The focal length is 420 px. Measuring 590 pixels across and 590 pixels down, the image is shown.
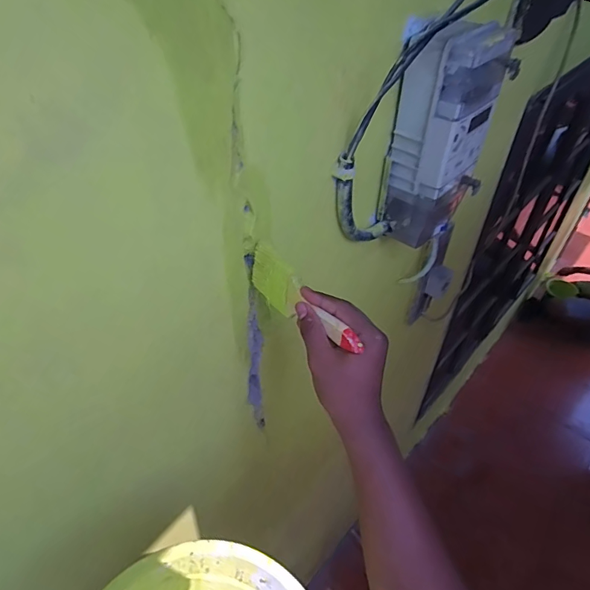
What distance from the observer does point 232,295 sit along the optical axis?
0.505m

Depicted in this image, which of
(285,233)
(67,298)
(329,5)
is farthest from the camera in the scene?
(285,233)

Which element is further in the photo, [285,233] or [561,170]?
[561,170]

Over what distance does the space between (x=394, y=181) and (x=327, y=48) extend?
0.242 meters

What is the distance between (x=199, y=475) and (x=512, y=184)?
111.6 cm

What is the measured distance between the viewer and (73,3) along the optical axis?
257mm

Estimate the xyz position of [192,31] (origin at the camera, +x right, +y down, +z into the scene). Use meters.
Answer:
(-0.076, -0.197, 0.316)

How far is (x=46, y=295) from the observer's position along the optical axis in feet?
1.118

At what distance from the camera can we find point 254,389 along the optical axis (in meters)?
0.681

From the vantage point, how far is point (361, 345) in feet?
1.283

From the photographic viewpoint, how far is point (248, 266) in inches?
20.05

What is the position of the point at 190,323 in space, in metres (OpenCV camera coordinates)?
(-0.118, 0.032, 0.479)

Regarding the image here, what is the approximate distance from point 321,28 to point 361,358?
0.330 meters

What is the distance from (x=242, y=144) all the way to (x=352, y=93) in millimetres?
178

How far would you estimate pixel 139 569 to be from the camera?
362mm

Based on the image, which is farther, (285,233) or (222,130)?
(285,233)

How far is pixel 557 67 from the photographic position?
1023mm

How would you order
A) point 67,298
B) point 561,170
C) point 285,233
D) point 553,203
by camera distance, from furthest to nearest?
point 553,203 → point 561,170 → point 285,233 → point 67,298

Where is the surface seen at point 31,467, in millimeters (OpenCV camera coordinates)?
(-255, 168, 411)

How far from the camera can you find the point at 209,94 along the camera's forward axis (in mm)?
352

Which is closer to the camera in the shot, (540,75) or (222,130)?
(222,130)

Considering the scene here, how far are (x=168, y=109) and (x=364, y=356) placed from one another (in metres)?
0.269

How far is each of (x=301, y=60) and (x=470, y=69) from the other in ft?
0.710
